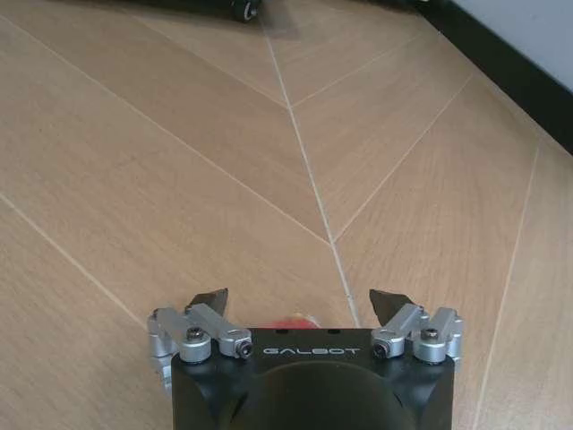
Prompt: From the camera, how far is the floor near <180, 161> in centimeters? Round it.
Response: 31 centimeters

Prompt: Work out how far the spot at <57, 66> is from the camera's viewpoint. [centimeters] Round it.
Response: 36 centimeters

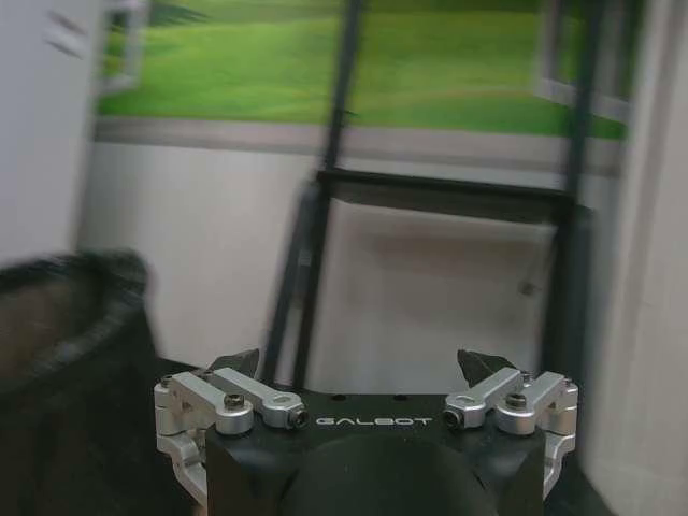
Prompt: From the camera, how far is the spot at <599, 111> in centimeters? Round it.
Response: 94 centimeters

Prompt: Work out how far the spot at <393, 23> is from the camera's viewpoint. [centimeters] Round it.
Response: 108 centimeters

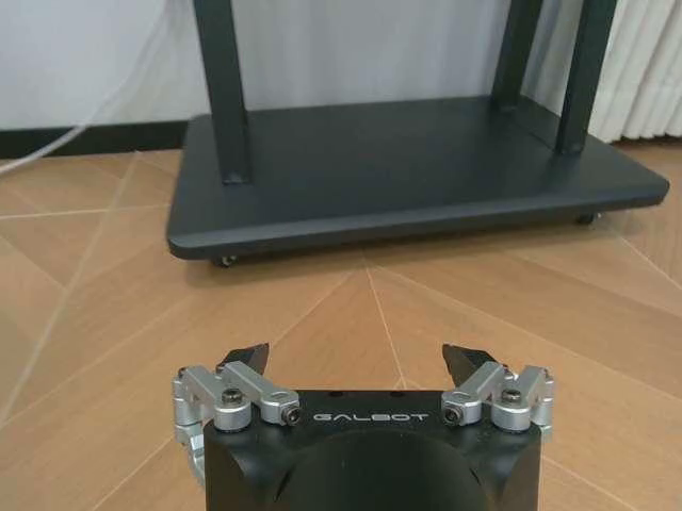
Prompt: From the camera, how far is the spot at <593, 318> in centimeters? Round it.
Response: 46 centimeters

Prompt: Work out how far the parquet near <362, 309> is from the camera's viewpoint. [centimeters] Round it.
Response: 47 centimeters

